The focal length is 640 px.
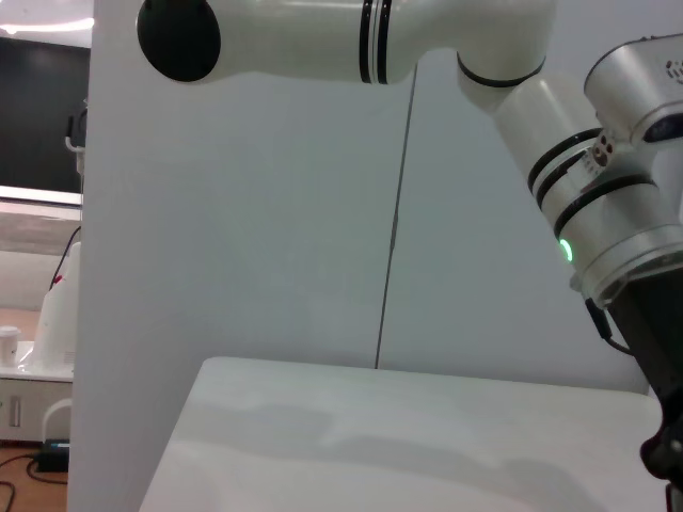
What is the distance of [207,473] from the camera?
510mm

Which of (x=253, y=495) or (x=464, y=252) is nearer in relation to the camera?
(x=253, y=495)

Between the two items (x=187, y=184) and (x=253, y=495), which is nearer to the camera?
(x=253, y=495)

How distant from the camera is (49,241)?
163.23 inches

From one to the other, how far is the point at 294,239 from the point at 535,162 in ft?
1.308

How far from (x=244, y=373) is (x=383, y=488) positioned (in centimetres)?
27.6

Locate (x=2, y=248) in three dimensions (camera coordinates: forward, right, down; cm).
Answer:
(408.2, -216.4, -6.4)

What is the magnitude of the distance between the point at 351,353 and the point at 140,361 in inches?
10.51

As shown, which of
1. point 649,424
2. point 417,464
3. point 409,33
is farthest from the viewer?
point 649,424

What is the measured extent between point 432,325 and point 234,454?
37.2cm

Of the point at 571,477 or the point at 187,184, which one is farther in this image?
the point at 187,184

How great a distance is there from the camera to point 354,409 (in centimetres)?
69.1

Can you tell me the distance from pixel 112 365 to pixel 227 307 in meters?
0.160

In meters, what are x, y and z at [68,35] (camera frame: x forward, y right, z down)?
(4.135, -1.773, -1.412)

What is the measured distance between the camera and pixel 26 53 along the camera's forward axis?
405.3 centimetres

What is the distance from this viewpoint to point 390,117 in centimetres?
79.7

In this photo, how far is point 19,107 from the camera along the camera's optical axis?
13.444 ft

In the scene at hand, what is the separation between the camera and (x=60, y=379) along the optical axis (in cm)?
187.9

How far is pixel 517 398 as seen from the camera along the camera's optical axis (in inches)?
31.35

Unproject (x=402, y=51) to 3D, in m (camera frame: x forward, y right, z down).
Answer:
(0.453, 0.038, -0.144)

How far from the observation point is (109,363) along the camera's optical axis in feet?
2.672

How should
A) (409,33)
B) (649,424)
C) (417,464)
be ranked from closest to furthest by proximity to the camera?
(409,33)
(417,464)
(649,424)

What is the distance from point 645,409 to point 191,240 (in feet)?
1.980
